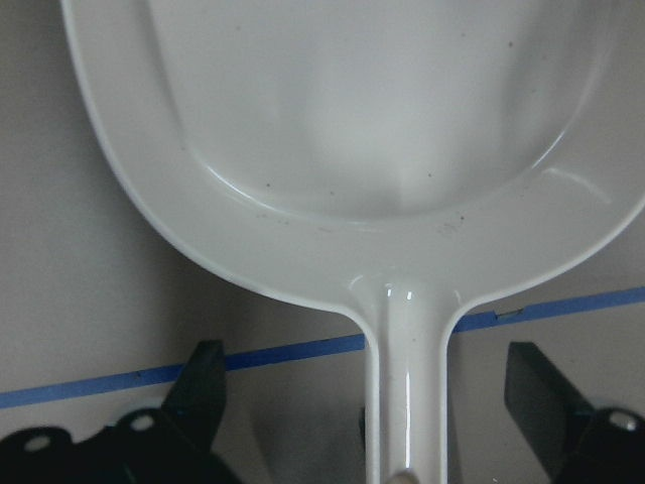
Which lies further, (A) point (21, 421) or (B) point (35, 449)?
(A) point (21, 421)

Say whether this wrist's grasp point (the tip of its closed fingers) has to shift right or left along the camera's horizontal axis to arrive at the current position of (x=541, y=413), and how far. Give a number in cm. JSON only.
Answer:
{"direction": "right", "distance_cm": 4.2}

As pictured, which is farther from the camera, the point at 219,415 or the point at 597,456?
the point at 219,415

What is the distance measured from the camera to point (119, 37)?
0.568 feet

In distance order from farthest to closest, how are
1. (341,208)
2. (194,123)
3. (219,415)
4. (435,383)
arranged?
(341,208)
(194,123)
(435,383)
(219,415)

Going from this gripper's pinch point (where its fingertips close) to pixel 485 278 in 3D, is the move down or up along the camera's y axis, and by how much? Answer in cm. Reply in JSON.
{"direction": "up", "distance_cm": 2.4}

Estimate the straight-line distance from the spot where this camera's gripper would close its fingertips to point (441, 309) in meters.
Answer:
0.035

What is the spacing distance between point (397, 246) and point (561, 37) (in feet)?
0.382

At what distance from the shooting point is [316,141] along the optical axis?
213mm

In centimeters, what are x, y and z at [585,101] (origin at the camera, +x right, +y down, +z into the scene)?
(11.4, -6.2, 21.1)

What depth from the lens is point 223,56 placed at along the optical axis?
197 millimetres

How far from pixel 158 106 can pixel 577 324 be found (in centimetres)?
24.4

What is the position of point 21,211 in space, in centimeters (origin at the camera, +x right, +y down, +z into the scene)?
(-14.2, -1.3, 21.5)

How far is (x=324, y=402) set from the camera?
268mm

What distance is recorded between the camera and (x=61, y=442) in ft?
0.304

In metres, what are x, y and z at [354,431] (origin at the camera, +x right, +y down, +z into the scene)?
(0.014, 0.112, 0.277)

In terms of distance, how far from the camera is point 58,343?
9.46 inches

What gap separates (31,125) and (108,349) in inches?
4.52

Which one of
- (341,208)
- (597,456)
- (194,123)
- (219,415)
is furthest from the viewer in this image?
(341,208)

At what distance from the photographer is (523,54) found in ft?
0.681

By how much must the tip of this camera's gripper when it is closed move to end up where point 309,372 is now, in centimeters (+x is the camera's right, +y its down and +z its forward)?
(-2.3, 3.4, 10.1)

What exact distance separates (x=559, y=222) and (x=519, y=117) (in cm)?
5.4

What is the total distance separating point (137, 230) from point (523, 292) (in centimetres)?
20.1

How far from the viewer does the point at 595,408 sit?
10.8 cm

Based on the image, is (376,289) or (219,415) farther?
(376,289)

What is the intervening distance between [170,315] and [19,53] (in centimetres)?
13.3

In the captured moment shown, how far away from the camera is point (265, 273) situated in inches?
6.77
